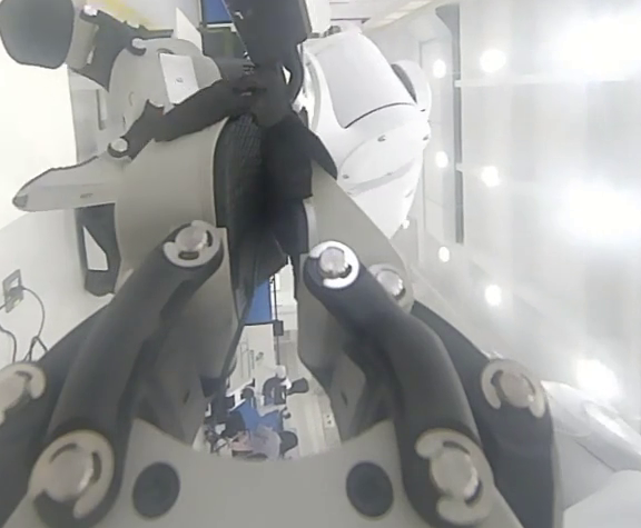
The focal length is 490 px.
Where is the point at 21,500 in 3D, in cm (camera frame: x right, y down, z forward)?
(-3.9, 2.9, 7.1)

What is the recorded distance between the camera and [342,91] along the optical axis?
1.099 feet

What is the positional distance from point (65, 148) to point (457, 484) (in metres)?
0.654

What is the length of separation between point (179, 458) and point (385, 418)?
30mm

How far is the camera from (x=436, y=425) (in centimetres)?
7.5

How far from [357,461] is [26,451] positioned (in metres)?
0.045

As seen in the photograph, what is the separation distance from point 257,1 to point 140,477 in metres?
0.171

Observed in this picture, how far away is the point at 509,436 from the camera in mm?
80

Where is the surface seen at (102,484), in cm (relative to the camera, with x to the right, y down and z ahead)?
(-2.7, 2.5, 6.6)

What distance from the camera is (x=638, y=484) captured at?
18.04 inches

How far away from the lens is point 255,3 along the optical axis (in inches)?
7.06

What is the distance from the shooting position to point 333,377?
99 mm

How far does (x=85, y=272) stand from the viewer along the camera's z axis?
238.8 cm

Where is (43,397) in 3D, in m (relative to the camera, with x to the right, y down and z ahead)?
(-0.042, 0.019, 0.079)

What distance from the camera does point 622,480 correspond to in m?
0.473

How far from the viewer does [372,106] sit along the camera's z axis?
332 millimetres
